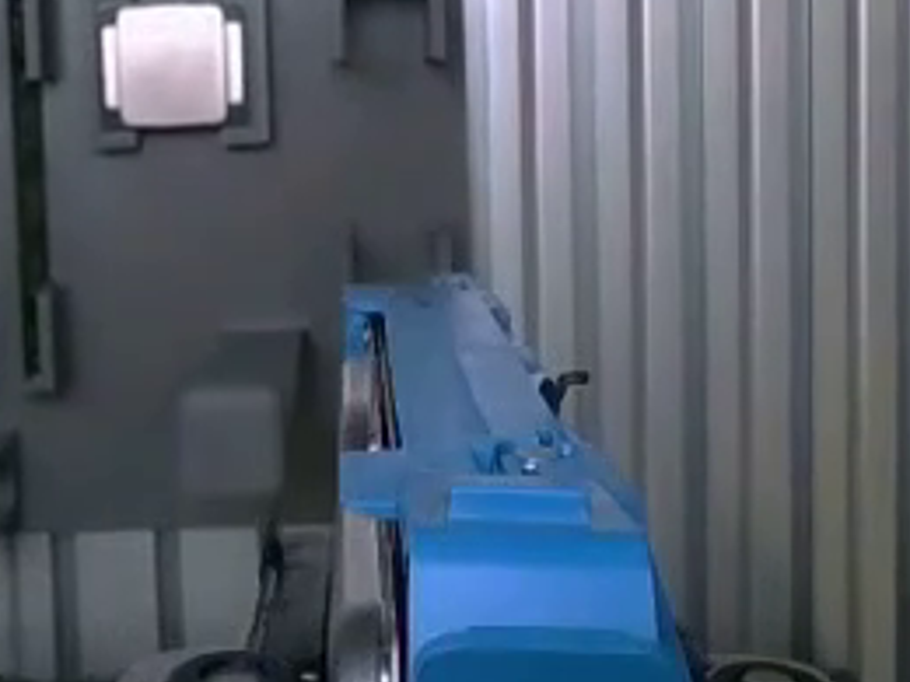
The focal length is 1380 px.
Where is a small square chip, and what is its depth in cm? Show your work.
Pixel: (173, 61)
Opposite edges: (99, 69), (243, 69)
Size in the image = 243 − 99 = 144 px
Physical size ≈ 5.1 cm
Depth = focal length × physical size ÷ size in the image = 1380 × 5.1 ÷ 144 = 48.9 cm
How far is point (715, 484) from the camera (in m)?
0.511
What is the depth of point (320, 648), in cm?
11.2
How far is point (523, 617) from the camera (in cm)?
10.1
